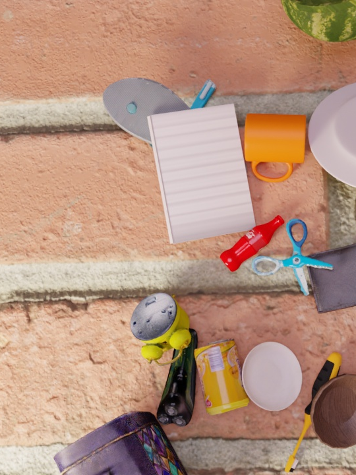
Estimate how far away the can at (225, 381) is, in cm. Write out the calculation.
Edge pixels: (213, 343), (229, 411)
True size across the view ≈ 10.7 cm
Size in the image = sqrt((229 - 213)^2 + (411 - 343)^2) = 70 px
Focal length ≈ 600 px
Distance = focal length * true size / size in the image = 600 * 10.7 / 70 = 91.7 cm
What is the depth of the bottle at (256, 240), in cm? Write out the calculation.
Edge pixels: (225, 264), (282, 218)
True size across the view ≈ 12.0 cm
Size in the image = sqrt((282 - 225)^2 + (264 - 218)^2) = 73 px
Distance = focal length * true size / size in the image = 600 * 12.0 / 73 = 98.6 cm
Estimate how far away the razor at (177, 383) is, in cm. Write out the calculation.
Edge pixels: (193, 329), (165, 424)
True size across the view ≈ 15.4 cm
Size in the image = sqrt((193 - 165)^2 + (424 - 329)^2) = 99 px
Distance = focal length * true size / size in the image = 600 * 15.4 / 99 = 93.3 cm
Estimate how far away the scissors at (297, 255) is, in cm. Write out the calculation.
Edge pixels: (304, 222), (256, 274)
True size across the view ≈ 11.5 cm
Size in the image = sqrt((304 - 256)^2 + (274 - 222)^2) = 71 px
Distance = focal length * true size / size in the image = 600 * 11.5 / 71 = 97.2 cm
